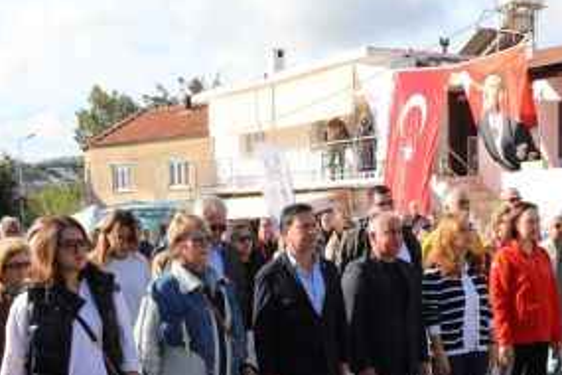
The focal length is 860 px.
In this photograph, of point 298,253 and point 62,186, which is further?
point 62,186

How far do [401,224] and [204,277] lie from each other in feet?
4.51

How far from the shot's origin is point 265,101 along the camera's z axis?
28.3m

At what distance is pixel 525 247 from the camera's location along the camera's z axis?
20.0 feet

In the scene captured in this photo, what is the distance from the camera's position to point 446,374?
554cm

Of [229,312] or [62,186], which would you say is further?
[62,186]

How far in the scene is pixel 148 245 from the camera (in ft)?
33.6

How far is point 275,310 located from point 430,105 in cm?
1268

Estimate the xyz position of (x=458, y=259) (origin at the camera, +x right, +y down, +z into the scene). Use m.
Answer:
(1.21, 0.49, 5.78)

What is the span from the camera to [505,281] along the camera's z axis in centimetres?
602

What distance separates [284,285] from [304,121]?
2159 cm

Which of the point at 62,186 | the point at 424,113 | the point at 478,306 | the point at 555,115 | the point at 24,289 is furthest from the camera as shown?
the point at 62,186

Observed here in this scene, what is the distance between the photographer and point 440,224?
587 centimetres

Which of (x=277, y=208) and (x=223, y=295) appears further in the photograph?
(x=277, y=208)

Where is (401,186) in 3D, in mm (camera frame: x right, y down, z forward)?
(2323, -5, 16507)

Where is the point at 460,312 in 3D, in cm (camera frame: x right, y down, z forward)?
(123, 86, 576)

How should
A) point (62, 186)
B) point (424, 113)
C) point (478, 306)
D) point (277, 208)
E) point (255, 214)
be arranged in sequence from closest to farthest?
1. point (478, 306)
2. point (277, 208)
3. point (424, 113)
4. point (255, 214)
5. point (62, 186)

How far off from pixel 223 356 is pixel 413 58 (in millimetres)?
20229

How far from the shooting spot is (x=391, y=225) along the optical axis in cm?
511

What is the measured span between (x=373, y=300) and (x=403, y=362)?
17.2 inches

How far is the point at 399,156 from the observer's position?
55.7ft

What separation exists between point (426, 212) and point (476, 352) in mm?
10930

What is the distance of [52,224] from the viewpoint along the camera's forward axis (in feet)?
13.5
